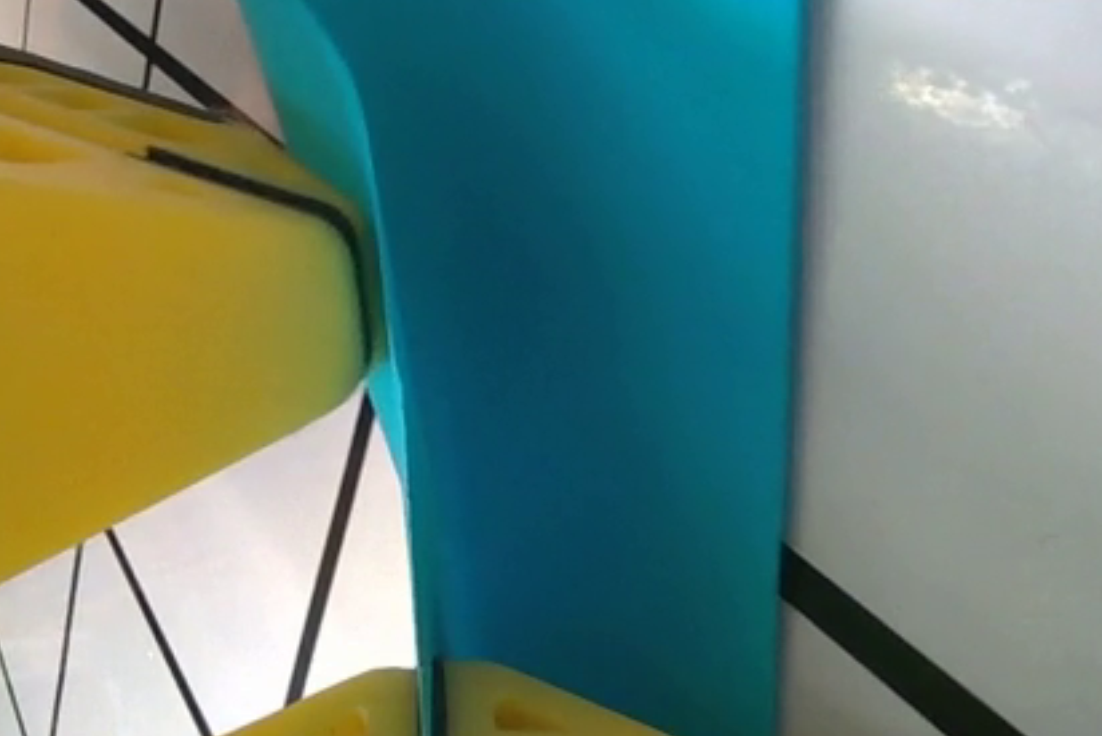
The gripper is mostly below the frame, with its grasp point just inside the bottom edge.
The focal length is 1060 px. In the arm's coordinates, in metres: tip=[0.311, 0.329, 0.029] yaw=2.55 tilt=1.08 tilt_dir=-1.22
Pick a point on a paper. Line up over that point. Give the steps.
Paper: at (600, 218)
Where the gripper would land: (587, 693)
Offset right in the image ≈ 0.010 m
Offset up in the image ≈ 0.044 m
Image right, in the arm's axes = (cos(yaw), sin(yaw)) = (cos(2.55), sin(2.55)) = (-0.830, 0.558)
Image up, in the arm's axes = (-sin(yaw), cos(yaw)) = (-0.558, -0.830)
Move = offset right × image right + offset up × image up = 0.010 × (-0.830, 0.558) + 0.044 × (-0.558, -0.830) = (-0.033, -0.031) m
Target = tip + move = (0.311, 0.329) + (-0.033, -0.031) = (0.278, 0.298) m
Length of the move = √((-0.033)² + (-0.031)²) = 0.045 m
Lined up already (within 0.02 m)? 0.045 ≥ 0.02, so no
